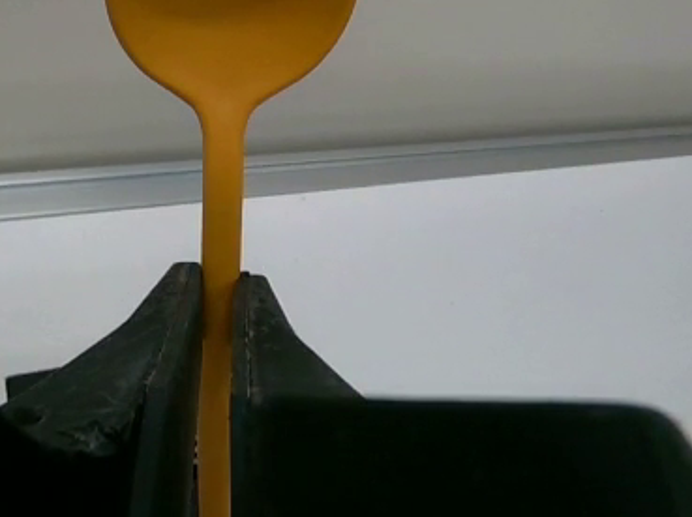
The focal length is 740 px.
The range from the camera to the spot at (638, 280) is 0.559 meters.
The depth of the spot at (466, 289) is 0.504 meters.
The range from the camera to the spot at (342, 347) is 0.446 meters.
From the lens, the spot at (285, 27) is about 0.131 meters away.
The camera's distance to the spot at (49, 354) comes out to 0.385 meters.
